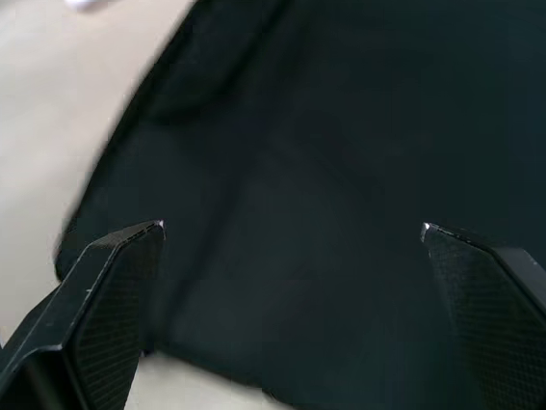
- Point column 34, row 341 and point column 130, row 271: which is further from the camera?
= point column 130, row 271
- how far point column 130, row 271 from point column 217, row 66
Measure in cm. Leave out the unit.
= 21.2
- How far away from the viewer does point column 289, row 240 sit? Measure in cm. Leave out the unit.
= 21.0
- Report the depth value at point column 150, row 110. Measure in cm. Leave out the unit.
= 24.3
